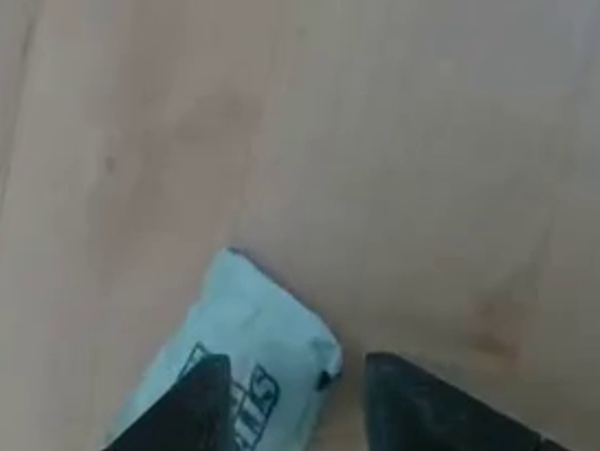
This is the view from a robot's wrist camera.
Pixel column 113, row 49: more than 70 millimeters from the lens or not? Yes
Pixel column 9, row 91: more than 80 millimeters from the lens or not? Yes
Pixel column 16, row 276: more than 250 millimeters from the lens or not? No
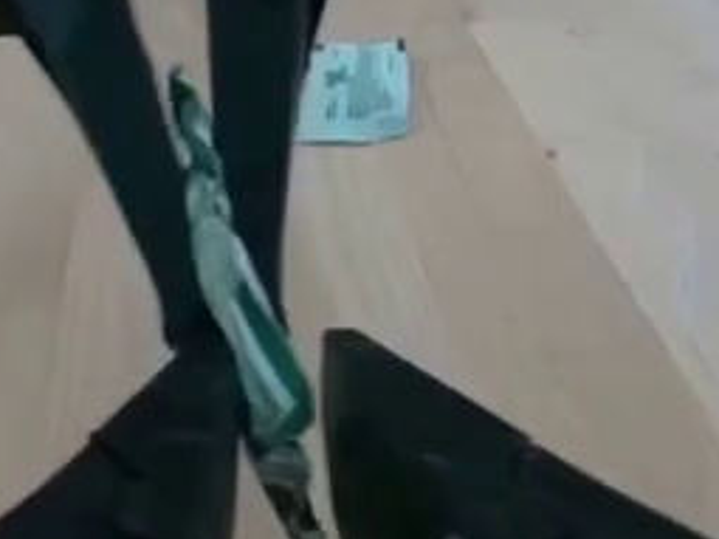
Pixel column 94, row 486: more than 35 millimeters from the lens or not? Yes
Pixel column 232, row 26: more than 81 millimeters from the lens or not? Yes
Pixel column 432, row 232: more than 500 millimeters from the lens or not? No
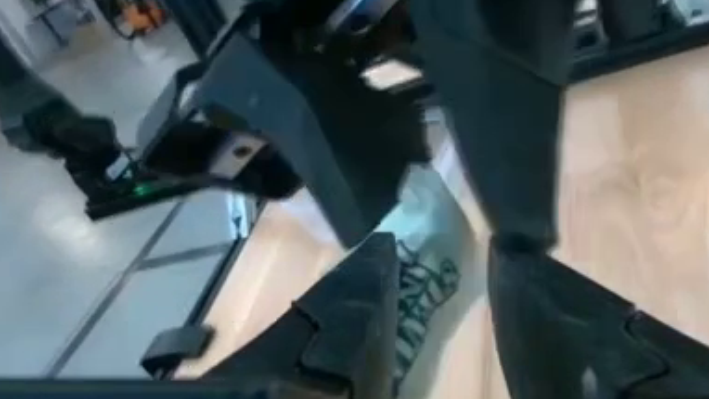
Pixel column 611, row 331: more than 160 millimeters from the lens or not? No
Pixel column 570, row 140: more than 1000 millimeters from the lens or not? No
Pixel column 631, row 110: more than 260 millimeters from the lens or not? Yes
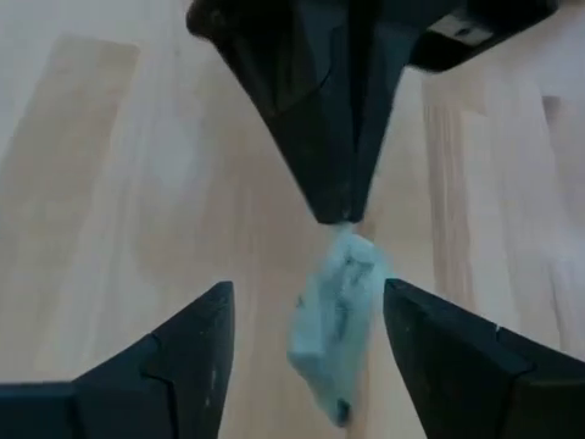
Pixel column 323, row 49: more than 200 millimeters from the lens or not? No
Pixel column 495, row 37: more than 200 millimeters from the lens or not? No
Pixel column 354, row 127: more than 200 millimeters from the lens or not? No
